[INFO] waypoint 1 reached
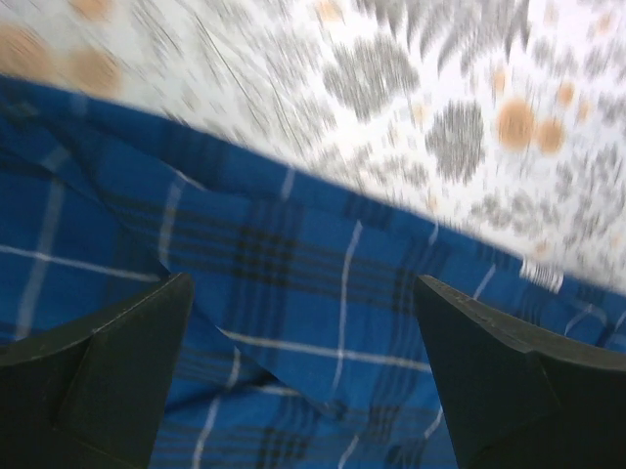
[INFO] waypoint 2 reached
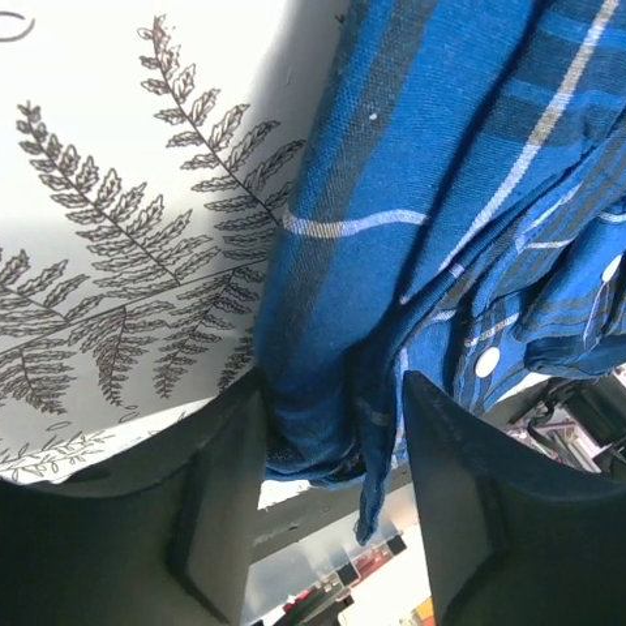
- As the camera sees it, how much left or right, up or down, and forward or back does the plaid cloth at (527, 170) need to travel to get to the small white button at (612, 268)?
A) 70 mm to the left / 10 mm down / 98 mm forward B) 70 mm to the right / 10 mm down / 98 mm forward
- B)
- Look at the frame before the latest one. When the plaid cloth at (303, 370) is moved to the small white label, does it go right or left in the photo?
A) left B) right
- B)
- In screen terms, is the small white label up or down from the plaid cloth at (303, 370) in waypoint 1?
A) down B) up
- B)
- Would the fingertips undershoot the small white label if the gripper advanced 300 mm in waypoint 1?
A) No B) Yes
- A)
